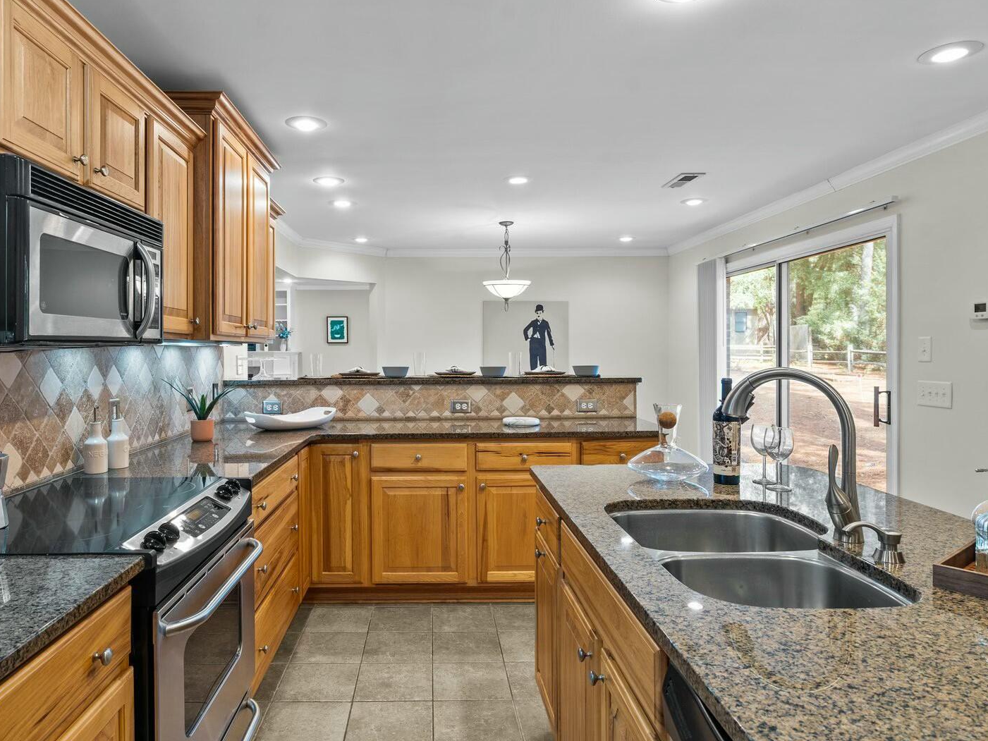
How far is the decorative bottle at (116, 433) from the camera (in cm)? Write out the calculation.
Edges: (115, 397), (119, 468)
Real size ≈ 25.9 cm
Size in the image = √((119 - 115)² + (468 - 397)²) = 71 px
Focal length ≈ 640 px
Distance = focal length · real size / size in the image = 640 · 25.9 / 71 = 233.5 cm
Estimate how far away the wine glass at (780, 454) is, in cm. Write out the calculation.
Edges: (780, 426), (780, 492)
Real size ≈ 20.5 cm
Size in the image = 492 - 426 = 66 px
Distance = focal length · real size / size in the image = 640 · 20.5 / 66 = 198.8 cm
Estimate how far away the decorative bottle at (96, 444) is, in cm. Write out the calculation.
Edges: (93, 421), (94, 474)
Real size ≈ 18.8 cm
Size in the image = √((94 - 93)² + (474 - 421)²) = 53 px
Distance = focal length · real size / size in the image = 640 · 18.8 / 53 = 227.0 cm
